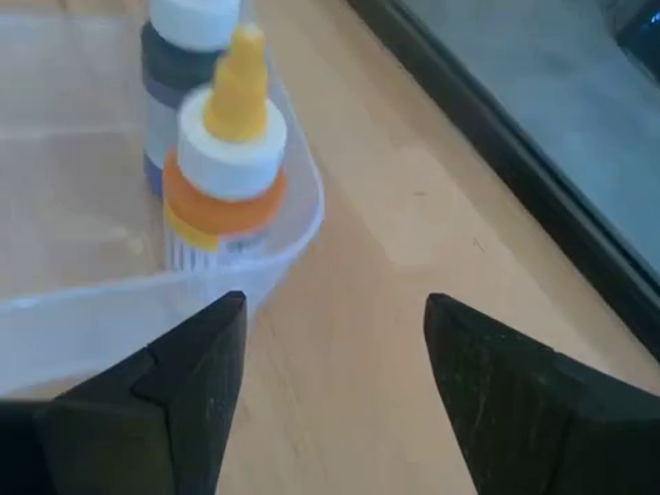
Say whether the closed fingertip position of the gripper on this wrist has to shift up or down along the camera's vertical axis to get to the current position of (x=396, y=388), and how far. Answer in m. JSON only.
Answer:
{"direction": "down", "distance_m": 0.041}

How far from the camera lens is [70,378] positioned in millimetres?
159

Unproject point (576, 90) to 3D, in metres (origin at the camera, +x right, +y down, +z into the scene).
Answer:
(0.925, -0.592, 1.744)

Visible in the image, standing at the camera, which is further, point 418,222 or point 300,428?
point 418,222

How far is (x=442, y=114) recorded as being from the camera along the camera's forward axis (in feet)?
0.961

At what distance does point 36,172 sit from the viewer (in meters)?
0.195

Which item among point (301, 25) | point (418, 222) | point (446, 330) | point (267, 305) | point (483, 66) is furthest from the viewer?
point (483, 66)

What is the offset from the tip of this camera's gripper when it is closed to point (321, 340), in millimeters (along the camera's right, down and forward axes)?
(-6, 21, 82)

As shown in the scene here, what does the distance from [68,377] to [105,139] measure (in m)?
0.118

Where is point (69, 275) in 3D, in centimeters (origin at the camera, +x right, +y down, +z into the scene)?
(-10.7, 1.2, 17.6)

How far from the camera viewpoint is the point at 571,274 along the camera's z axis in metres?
0.251

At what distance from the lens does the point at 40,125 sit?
0.208 m

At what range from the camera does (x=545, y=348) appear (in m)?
0.081

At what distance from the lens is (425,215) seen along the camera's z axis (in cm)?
24.5

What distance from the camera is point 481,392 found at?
8.4 centimetres

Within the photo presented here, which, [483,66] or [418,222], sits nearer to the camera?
[418,222]

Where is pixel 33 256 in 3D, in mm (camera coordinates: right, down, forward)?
(-123, 4, 176)

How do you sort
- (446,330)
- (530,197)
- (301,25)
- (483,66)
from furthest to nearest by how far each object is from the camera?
1. (483,66)
2. (301,25)
3. (530,197)
4. (446,330)

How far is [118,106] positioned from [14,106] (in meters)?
0.049

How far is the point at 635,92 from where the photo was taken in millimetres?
1847

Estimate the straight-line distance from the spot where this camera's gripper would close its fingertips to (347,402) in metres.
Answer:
0.084

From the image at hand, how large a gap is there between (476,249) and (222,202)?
0.157m

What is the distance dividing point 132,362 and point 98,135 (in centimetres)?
18.5

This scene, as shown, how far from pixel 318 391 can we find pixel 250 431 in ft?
0.101

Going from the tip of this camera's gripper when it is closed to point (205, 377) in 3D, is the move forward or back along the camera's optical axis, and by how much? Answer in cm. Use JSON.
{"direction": "back", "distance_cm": 4.0}

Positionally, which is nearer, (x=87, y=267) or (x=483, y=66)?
(x=87, y=267)

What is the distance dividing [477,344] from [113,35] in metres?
0.270
